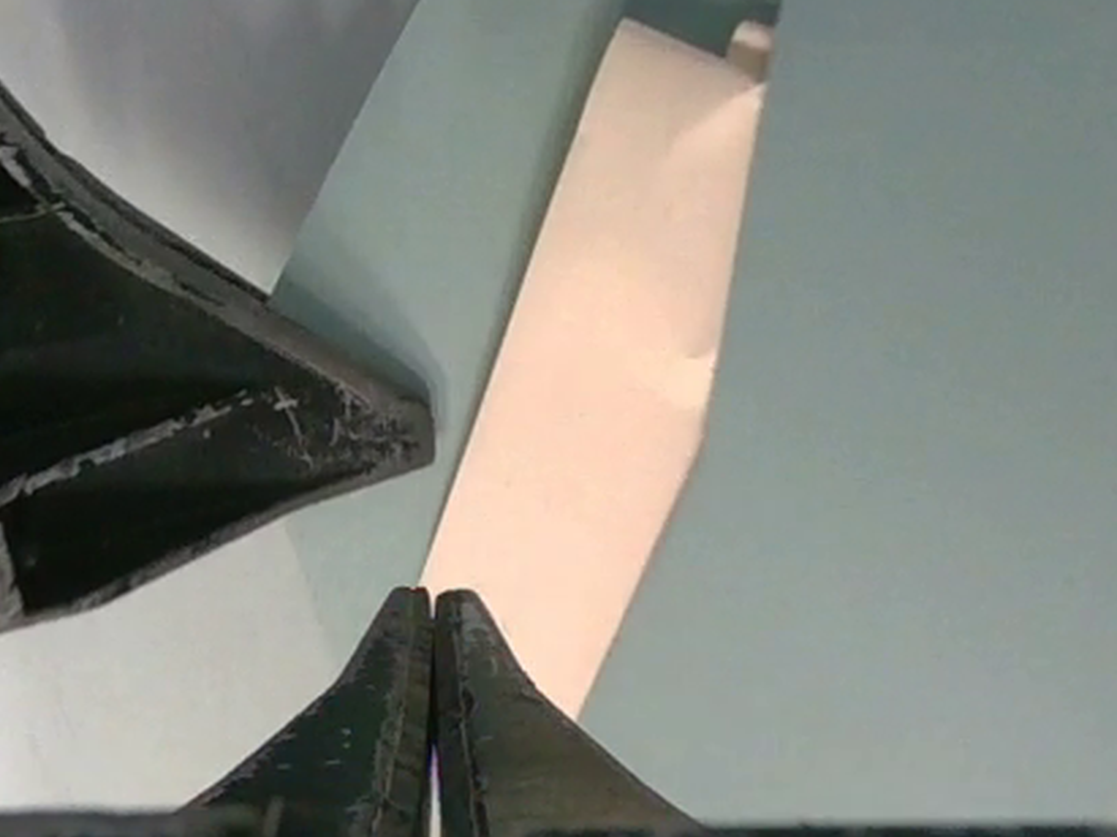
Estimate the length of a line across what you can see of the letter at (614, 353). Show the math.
Real span ≈ 3.8 cm
Edge pixels: (511, 318), (714, 388)
Span in the image = √((714 − 511)² + (388 − 318)²) = 215 px
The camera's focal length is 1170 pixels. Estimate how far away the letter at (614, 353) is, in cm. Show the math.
Distance = focal length × real span / span in the image = 1170 × 3.8 / 215 = 20.7 cm
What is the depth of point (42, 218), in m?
0.159
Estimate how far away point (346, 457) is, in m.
0.206
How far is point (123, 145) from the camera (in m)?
0.239
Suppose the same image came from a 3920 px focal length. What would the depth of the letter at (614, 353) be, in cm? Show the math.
Distance = focal length × real span / span in the image = 3920 × 3.8 / 215 = 69.3 cm
